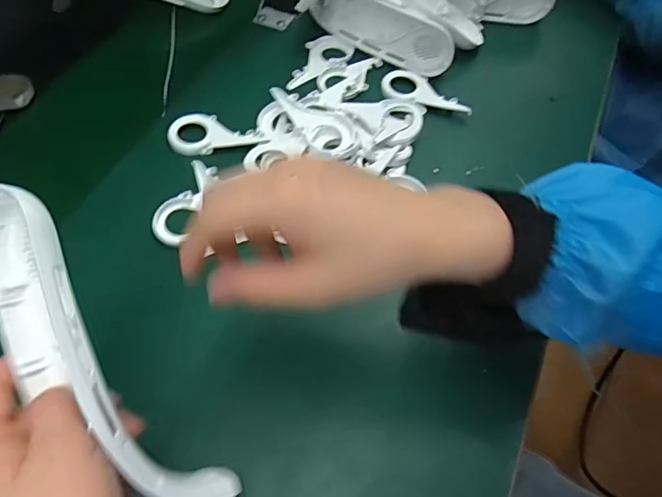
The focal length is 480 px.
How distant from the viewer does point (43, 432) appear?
20.9 cm

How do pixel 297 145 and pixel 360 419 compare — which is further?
pixel 297 145

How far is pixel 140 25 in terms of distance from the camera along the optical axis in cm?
57.0

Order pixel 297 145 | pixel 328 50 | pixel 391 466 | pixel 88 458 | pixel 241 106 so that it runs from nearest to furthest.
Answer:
pixel 88 458 < pixel 391 466 < pixel 297 145 < pixel 241 106 < pixel 328 50

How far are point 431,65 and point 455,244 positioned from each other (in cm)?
33.4

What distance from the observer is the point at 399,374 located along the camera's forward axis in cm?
32.9

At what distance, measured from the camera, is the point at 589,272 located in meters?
0.235

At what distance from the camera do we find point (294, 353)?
0.344m

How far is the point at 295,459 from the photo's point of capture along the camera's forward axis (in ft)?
1.053

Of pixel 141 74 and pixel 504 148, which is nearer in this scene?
pixel 504 148

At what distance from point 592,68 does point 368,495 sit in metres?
0.487

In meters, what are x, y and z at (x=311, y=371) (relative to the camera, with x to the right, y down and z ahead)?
(-0.014, 0.087, 0.340)

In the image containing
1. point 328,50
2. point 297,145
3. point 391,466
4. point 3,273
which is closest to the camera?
point 3,273

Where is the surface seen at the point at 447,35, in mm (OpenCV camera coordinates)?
(114, -208, 476)

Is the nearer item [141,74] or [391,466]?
[391,466]

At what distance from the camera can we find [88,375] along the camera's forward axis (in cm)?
22.4

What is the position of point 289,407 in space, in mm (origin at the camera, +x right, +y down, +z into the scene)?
(-29, 111, 332)

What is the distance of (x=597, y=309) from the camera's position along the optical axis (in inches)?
9.45

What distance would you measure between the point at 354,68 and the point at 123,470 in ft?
1.380

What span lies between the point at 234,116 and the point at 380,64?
0.550 feet

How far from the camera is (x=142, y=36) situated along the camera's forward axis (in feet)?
1.830

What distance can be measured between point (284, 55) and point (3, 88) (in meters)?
0.284

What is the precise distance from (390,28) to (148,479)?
46.5 centimetres
